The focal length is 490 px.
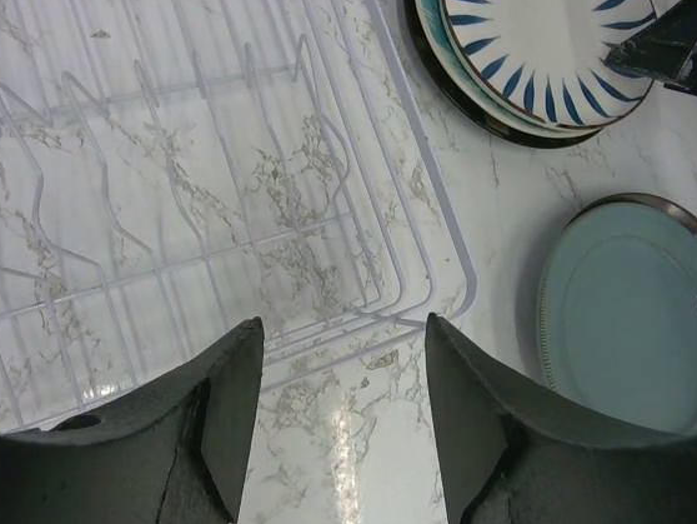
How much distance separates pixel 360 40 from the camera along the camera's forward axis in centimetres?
38.8

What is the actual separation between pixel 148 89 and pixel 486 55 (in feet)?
0.826

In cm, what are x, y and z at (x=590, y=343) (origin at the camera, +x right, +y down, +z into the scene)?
(19.0, 6.4, 38.2)

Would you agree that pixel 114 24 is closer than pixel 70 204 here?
No

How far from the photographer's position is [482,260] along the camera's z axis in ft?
1.273

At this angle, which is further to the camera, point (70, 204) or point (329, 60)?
point (329, 60)

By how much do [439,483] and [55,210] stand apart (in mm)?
315

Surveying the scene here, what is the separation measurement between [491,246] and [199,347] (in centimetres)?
23.5

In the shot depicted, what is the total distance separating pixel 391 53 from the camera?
0.392 m

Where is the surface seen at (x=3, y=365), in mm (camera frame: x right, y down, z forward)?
(-197, 59, 276)

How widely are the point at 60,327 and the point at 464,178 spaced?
1.001ft

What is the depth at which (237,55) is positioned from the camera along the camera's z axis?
13.92 inches

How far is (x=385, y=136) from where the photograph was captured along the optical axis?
1.247 feet

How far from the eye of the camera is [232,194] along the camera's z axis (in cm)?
33.6

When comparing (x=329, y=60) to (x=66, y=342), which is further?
(x=329, y=60)

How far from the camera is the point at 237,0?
36.1cm

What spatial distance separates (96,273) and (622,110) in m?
0.415

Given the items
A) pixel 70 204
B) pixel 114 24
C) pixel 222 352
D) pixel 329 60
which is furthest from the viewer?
pixel 329 60

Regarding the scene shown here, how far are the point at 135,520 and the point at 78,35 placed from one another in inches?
13.86

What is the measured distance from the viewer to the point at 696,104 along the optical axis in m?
0.495

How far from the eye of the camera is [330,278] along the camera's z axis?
0.347 m

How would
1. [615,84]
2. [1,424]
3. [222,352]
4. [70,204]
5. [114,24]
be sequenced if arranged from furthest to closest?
1. [615,84]
2. [114,24]
3. [70,204]
4. [1,424]
5. [222,352]

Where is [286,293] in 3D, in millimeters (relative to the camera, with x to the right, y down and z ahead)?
(-42, 21, 336)
